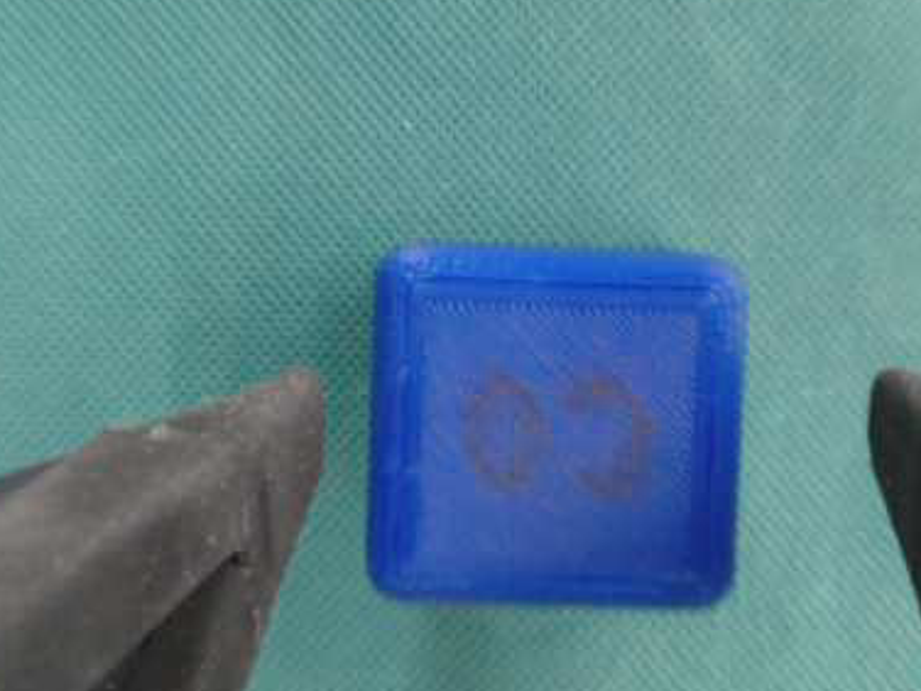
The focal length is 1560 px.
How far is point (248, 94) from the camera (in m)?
0.201
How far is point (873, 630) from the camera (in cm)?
20.7
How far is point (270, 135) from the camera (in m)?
0.201
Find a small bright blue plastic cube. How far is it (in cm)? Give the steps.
Position in the image: (557, 385)
Edges: (372, 420), (737, 432)
Apparent size = √((737 - 372)² + (432 - 420)²) = 365 px
Physical size ≈ 3.8 cm
Depth = focal length × physical size / apparent size = 1560 × 3.8 / 365 = 16.2 cm
